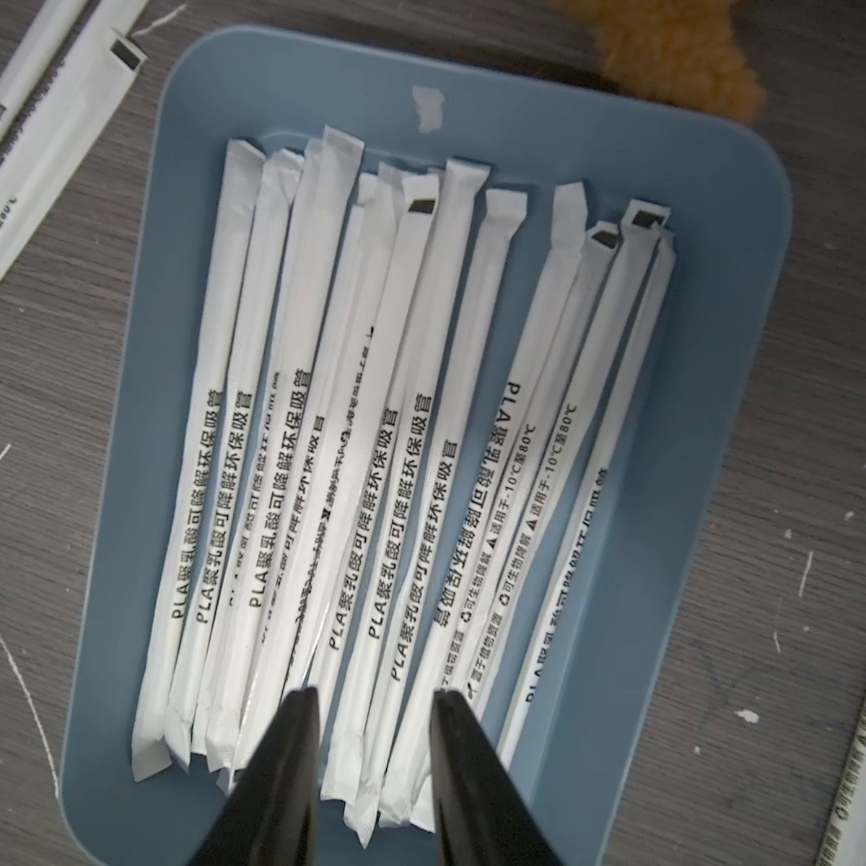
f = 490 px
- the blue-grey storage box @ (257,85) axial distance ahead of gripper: 120mm
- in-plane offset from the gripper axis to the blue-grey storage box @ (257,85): left by 43mm / up by 112mm
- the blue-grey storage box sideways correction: left by 43mm
